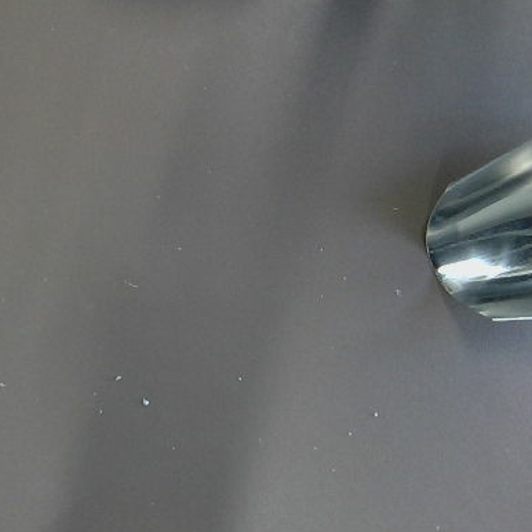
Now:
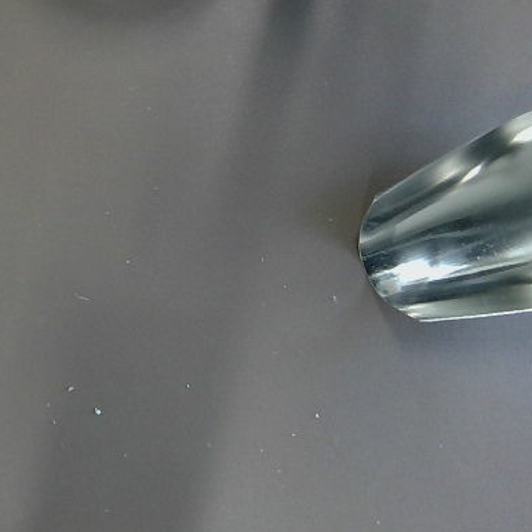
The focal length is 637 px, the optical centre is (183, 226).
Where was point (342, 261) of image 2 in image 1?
[407, 253]
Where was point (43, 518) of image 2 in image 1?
[88, 509]
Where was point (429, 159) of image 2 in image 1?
[506, 147]
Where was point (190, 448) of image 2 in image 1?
[241, 444]
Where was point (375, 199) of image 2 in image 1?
[447, 188]
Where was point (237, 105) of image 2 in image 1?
[298, 85]
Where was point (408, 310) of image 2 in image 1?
[478, 308]
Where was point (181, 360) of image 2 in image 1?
[233, 352]
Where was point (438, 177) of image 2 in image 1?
[516, 167]
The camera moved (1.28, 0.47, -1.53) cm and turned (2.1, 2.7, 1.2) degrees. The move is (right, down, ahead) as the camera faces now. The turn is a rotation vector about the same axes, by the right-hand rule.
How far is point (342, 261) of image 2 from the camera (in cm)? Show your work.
Match in image 1: (407, 253)
Lens distortion: small
With the camera's turn undone = (407, 253) rotated by (-2.1, -2.7, -1.2) degrees = (375, 272)
Parallax in x = 375 - 342 = 33 px
Pixels from centre = 375 - 183 = 192 px
Depth = (focal length × move right - pixels from centre × move ahead) / parallax = (637 × 1.28 - 192 × (-1.53)) / 33 = (815.36 - (-293.76)) / 33 = 1109.12 / 33 = 33.6 cm
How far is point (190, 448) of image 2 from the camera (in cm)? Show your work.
Match in image 1: (241, 444)
Lens distortion: small
With the camera's turn undone = (241, 444) rotated by (-2.1, -2.7, -1.2) degrees = (216, 469)
Parallax in x = 216 - 190 = 26 px
Pixels from centre = 216 - 183 = 33 px
Depth = (focal length × move right - pixels from centre × move ahead) / parallax = (637 × 1.28 - 33 × (-1.53)) / 26 = (815.36 - (-50.49)) / 26 = 865.85 / 26 = 33.3 cm
